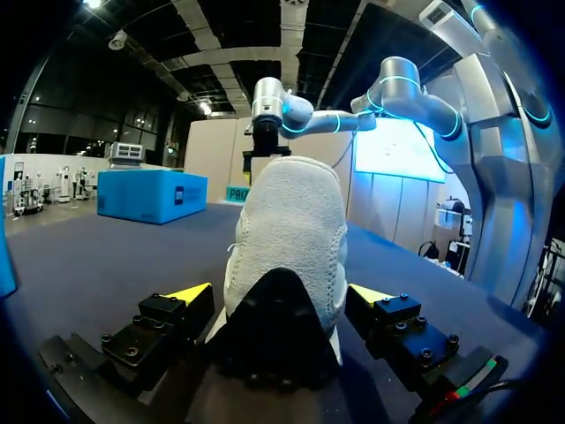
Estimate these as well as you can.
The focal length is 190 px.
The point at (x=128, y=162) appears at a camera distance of 2.2 meters.
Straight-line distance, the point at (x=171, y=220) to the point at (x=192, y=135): 2.6 meters.
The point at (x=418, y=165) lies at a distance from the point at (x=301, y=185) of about 2.1 meters.
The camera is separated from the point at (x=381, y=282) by 0.2 meters.
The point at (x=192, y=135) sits 2.5 meters from the camera.
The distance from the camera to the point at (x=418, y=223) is 2.1 meters.
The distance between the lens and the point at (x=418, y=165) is 1.5 meters.
